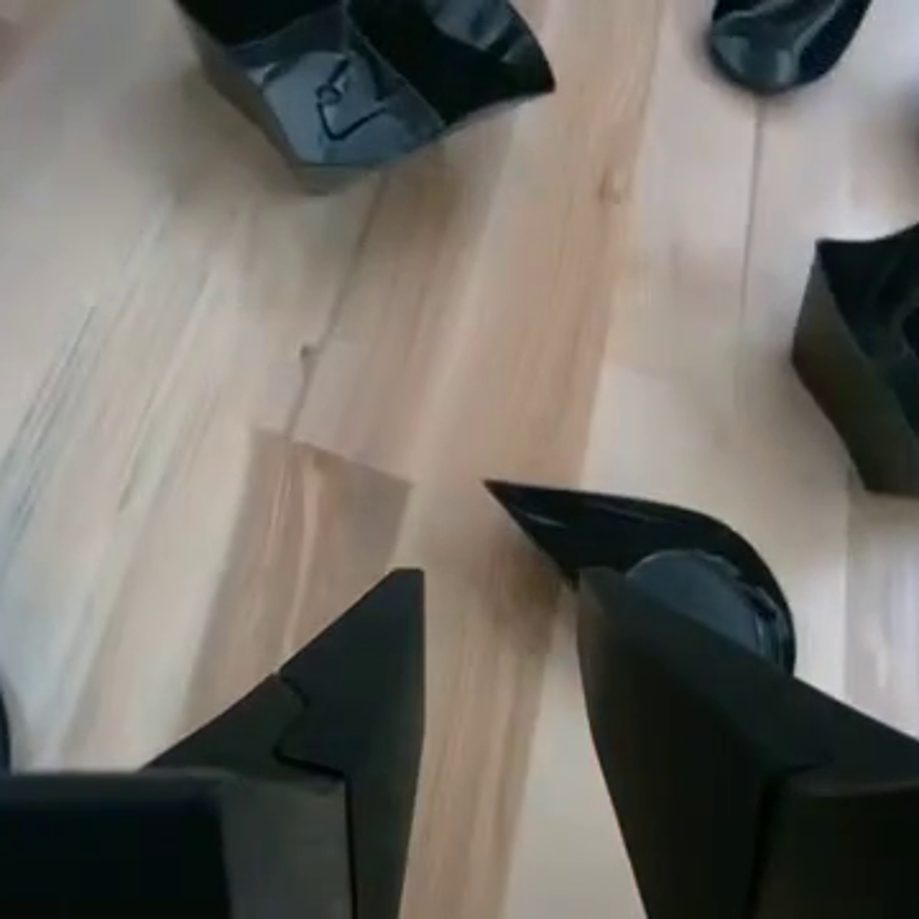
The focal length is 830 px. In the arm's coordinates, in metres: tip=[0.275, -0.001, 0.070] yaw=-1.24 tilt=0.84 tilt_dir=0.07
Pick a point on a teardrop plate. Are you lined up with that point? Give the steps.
Teardrop plate: at (644, 542)
Where the gripper would land if lowered vertically: (377, 713)
Gap right in the picture ≈ 0.060 m
Gap up in the picture ≈ 0.040 m
Picture right, in the arm's axes = (cos(yaw), sin(yaw)) = (cos(-1.24), sin(-1.24)) = (0.325, -0.946)
Picture up, in the arm's axes = (-sin(yaw), cos(yaw)) = (0.946, 0.325)
Move = gap right × picture right + gap up × picture up = 0.060 × (0.325, -0.946) + 0.040 × (0.946, 0.325) = (0.057, -0.044) m
Goal = tip + move = (0.275, -0.001) + (0.057, -0.044) = (0.332, -0.045) m
Length of the move = √(0.057² + (-0.044)²) = 0.072 m
Lined up (within 0.02 m)? 0.072 ≥ 0.02, so no
